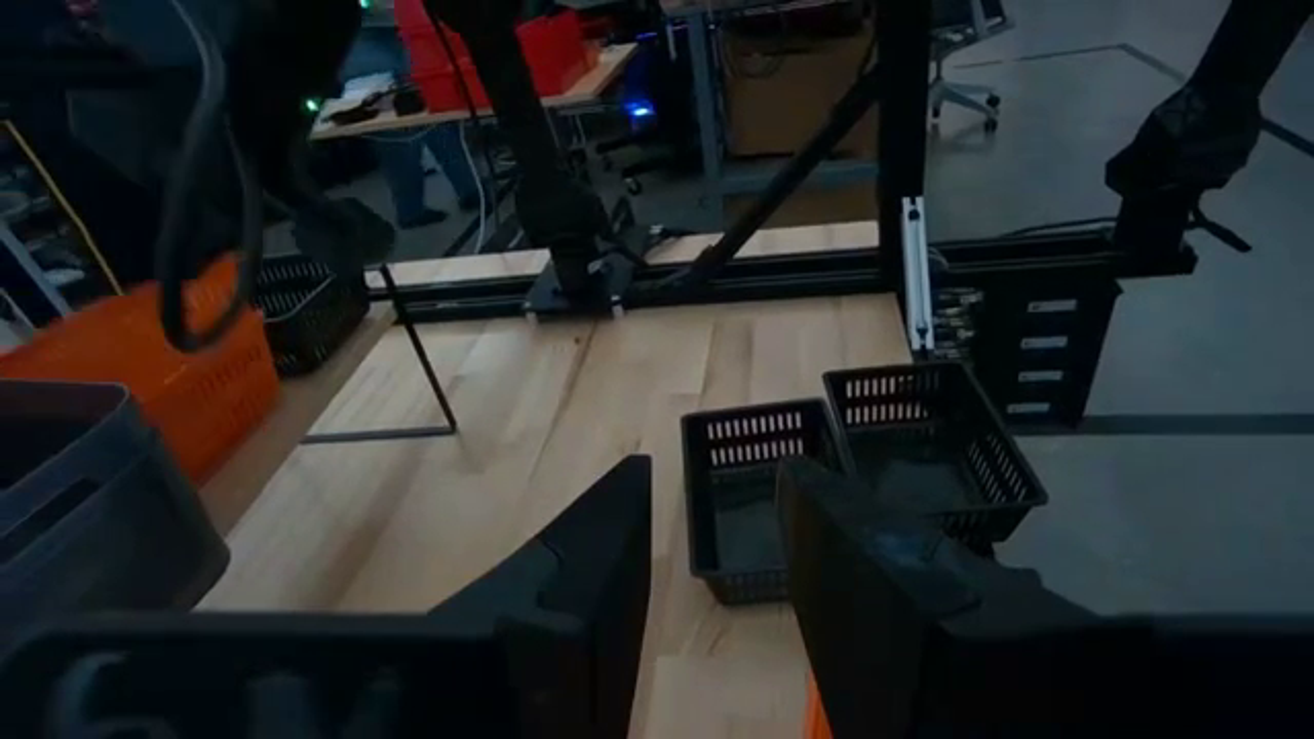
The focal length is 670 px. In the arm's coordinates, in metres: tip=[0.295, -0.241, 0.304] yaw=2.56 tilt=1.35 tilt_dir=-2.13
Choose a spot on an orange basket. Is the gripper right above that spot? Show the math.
Orange basket: at (208, 391)
Spot straight below the gripper: below the picture
Gap right in the picture ~ -0.303 m
Gap up in the picture ~ 0.255 m
Picture right, in the arm's axes = (cos(yaw), sin(yaw)) = (cos(2.56), sin(2.56)) = (-0.836, 0.549)
Picture up, in the arm's axes = (-sin(yaw), cos(yaw)) = (-0.549, -0.836)
Move = gap right * picture right + gap up * picture up = -0.303 * (-0.836, 0.549) + 0.255 * (-0.549, -0.836) = (0.113, -0.380) m
Target = tip + move = (0.295, -0.241) + (0.113, -0.380) = (0.408, -0.621) m
Distance to move = sqrt(0.113**2 + (-0.380)**2) = 0.396 m
Lined up (within 0.02 m)? 0.396 >= 0.02, so no
